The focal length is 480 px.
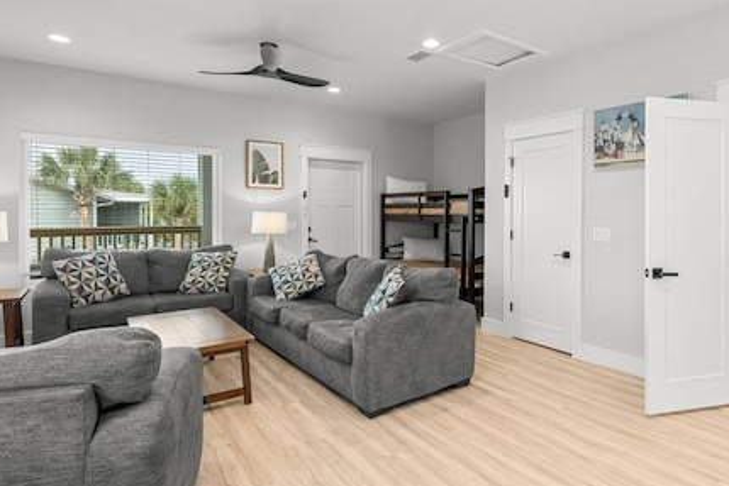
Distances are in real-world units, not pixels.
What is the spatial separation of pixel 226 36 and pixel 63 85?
2.15m

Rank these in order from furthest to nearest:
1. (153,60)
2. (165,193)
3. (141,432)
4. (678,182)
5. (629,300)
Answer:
(165,193)
(153,60)
(629,300)
(678,182)
(141,432)

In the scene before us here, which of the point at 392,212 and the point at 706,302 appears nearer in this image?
the point at 706,302

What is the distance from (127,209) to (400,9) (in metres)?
3.81

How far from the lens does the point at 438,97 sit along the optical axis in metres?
5.67

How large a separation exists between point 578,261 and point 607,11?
6.58 ft

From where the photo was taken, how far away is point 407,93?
220 inches

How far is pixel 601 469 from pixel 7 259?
17.5ft

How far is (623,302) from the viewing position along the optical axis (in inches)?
142

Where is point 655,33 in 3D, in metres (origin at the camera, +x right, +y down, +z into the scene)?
(2.22, -1.60, 3.26)

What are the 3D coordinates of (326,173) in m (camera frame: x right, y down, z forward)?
(-0.48, -0.97, 6.66)

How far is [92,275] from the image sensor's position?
15.3ft

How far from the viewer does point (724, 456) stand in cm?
230

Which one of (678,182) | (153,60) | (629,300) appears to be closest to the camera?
(678,182)

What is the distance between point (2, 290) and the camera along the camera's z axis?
4.79 metres

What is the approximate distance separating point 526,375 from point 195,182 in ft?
14.0

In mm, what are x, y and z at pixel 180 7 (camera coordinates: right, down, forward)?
(-1249, -1652, 3472)

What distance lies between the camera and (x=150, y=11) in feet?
11.7

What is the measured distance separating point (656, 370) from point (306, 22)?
3.47m

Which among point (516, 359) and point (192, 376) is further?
point (516, 359)

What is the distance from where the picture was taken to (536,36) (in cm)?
358

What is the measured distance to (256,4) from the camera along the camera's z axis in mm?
3346

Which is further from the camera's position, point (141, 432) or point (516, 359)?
point (516, 359)
